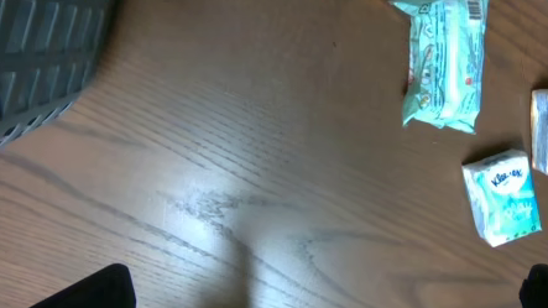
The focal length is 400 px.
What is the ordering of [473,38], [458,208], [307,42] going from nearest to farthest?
[473,38] → [307,42] → [458,208]

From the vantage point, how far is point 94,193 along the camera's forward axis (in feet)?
1.21

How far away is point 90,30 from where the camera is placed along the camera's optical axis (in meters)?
0.28

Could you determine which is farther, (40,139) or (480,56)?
(40,139)

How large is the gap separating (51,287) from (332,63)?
1.063 feet

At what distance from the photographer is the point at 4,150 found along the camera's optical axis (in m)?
0.36

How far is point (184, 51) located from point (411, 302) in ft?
1.02

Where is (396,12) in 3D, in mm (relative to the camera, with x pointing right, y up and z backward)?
(101, 117, -319)

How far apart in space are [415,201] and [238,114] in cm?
17.7

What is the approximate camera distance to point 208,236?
37.4 cm

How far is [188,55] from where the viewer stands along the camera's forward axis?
0.34m

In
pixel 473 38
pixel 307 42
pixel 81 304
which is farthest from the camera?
pixel 307 42

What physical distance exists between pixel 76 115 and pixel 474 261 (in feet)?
1.25

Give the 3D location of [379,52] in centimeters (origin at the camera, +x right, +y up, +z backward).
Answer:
(8.8, 8.5, -32.8)

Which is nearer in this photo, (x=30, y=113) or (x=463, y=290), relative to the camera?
(x=30, y=113)

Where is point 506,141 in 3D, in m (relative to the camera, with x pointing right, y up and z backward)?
(0.211, 0.011, -0.340)

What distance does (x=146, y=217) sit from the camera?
37.3 centimetres

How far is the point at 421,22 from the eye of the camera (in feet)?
0.98

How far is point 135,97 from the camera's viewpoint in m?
0.35

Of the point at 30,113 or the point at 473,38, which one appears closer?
the point at 30,113

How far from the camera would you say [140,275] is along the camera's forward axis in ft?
1.27

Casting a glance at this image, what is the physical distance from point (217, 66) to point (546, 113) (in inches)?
11.02

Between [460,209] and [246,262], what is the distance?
8.08 inches
